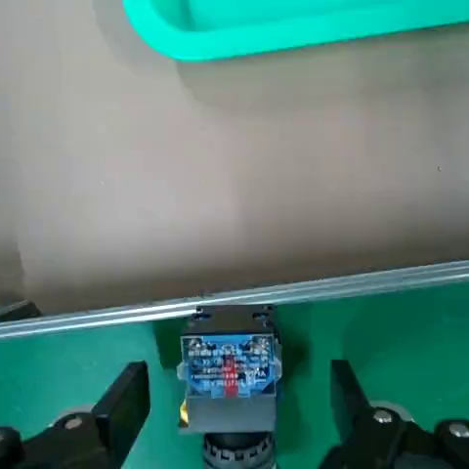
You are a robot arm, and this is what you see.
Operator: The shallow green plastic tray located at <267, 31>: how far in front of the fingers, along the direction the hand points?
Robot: 1.8 in ahead.
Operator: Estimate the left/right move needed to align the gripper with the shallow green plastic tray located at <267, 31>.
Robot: Close to 0.4 in right.
